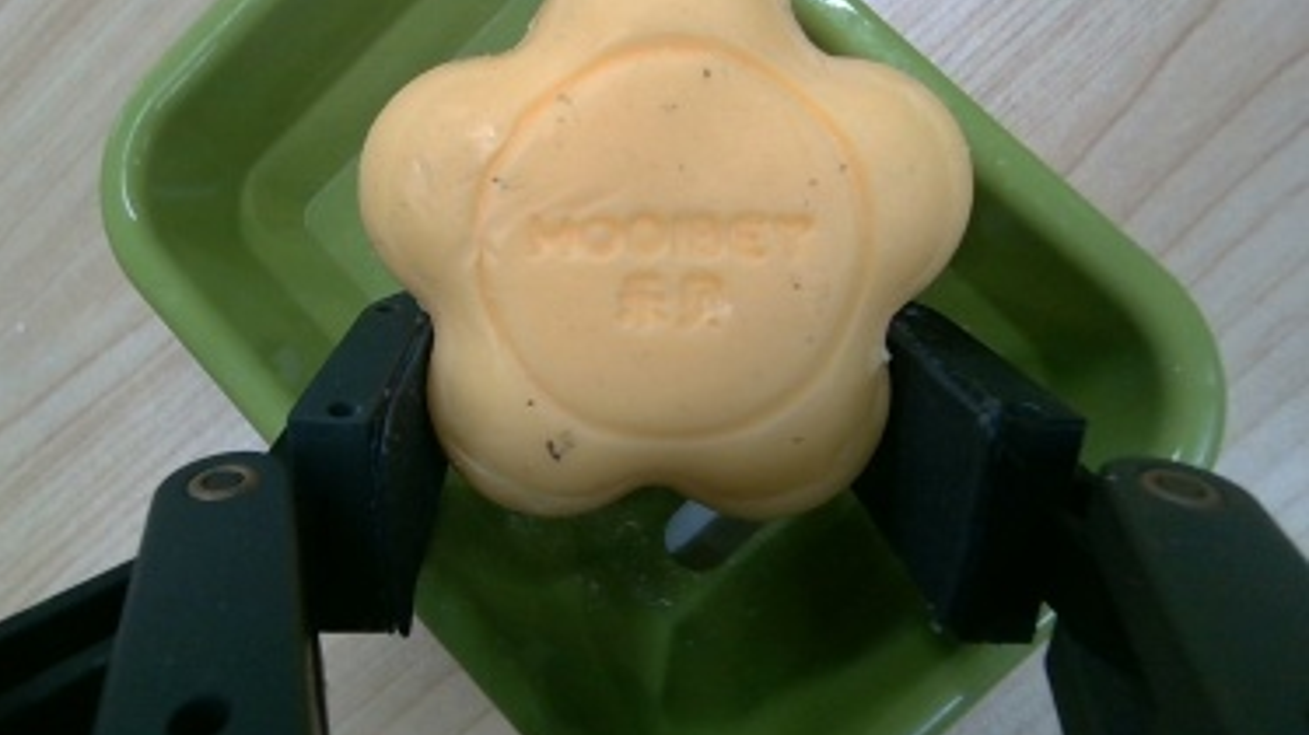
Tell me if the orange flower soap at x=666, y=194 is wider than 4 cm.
Yep.
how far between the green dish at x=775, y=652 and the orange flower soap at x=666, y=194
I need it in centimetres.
7.4 cm.
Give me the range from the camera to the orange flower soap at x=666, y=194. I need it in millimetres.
63 mm.
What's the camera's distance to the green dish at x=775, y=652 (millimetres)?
106 mm.
